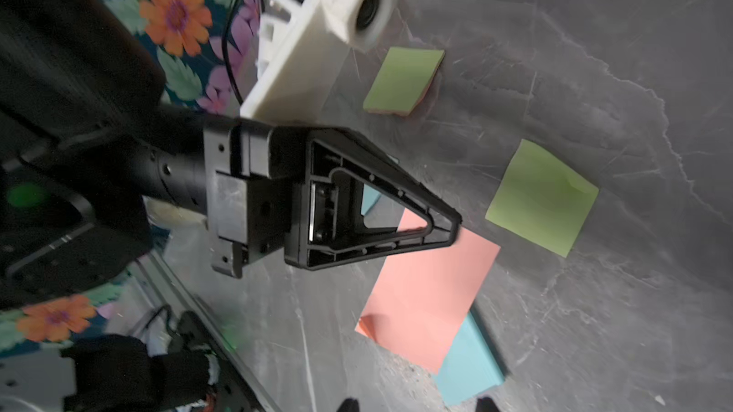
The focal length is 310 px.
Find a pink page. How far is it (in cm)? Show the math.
Location: (428, 283)
Endpoints: (393, 352), (446, 248)
Size in the image = sqrt((446 - 393)^2 + (352 - 248)^2) = 117 px
Physical size ≈ 6.7 cm
Depth = focal length * physical size / size in the image = 310 * 6.7 / 117 = 17.8 cm
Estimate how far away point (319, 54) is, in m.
0.140
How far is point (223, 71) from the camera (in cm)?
55.7
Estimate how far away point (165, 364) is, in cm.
37.5
